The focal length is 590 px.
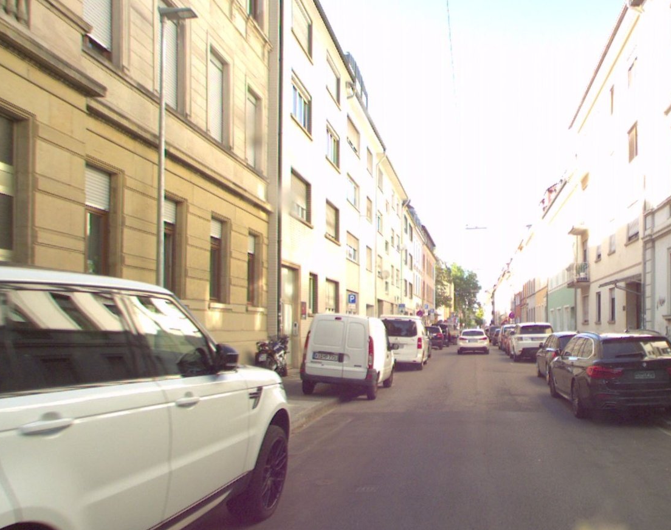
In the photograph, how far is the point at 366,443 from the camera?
25.6 feet

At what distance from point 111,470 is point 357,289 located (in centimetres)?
2485

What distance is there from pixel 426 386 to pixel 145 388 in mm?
12420

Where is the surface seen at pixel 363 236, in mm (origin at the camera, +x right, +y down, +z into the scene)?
(1762, -1476, 33003)

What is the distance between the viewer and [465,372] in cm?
1901

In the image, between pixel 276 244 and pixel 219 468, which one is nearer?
pixel 219 468

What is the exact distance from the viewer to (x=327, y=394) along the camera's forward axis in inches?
506

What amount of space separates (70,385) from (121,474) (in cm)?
54

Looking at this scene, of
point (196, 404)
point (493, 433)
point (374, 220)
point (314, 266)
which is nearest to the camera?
point (196, 404)

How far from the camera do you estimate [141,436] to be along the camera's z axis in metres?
3.05

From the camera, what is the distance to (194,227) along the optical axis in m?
13.8

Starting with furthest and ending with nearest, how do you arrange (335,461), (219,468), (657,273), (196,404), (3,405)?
(657,273) > (335,461) > (219,468) > (196,404) > (3,405)

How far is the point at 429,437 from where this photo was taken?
7877 millimetres

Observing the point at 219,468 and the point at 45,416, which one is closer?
the point at 45,416

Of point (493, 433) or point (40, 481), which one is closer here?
point (40, 481)

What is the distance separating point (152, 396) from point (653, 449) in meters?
6.19

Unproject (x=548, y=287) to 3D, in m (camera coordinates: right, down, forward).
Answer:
(16.99, 1.69, 44.64)

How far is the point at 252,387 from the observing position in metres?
4.52

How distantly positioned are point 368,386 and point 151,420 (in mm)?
9947

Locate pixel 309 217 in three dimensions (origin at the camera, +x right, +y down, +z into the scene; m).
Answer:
(-0.76, -1.61, 22.00)

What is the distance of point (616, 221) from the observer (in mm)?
22911

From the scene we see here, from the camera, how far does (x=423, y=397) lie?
40.7 feet

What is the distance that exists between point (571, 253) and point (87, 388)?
35458mm
